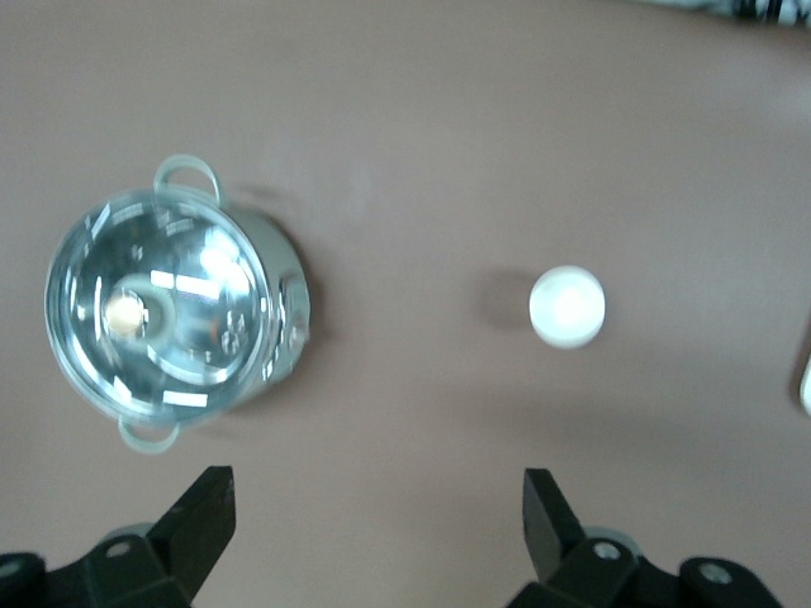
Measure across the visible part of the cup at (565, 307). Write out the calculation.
Real size ≈ 7.8 cm
Edge pixels: (529, 307), (605, 307)
Size in the image = 605 - 529 = 76 px
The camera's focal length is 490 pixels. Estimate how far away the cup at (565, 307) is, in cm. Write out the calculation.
Distance = focal length × real size / size in the image = 490 × 7.8 / 76 = 50.3 cm
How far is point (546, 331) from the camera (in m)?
0.529
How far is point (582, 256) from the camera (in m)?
0.591
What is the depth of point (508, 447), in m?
0.615
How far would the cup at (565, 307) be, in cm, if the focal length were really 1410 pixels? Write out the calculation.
Distance = focal length × real size / size in the image = 1410 × 7.8 / 76 = 144.7 cm
